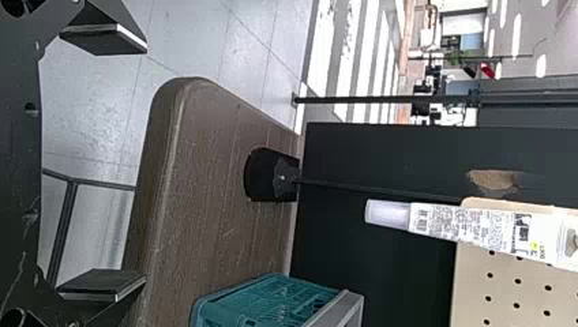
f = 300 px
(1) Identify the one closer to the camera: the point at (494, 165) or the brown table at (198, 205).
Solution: the brown table at (198, 205)
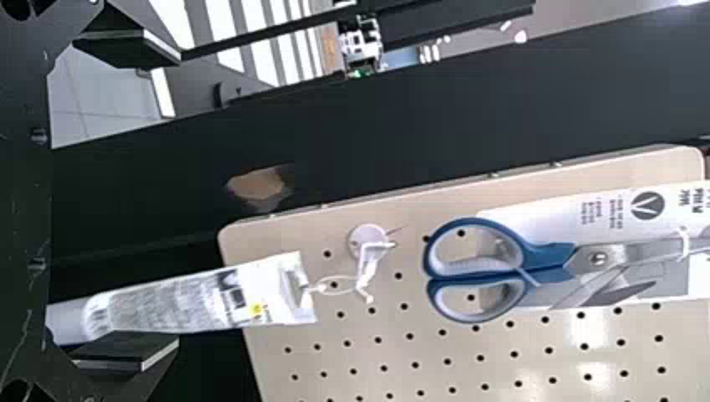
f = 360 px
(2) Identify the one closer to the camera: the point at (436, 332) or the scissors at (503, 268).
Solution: the scissors at (503, 268)
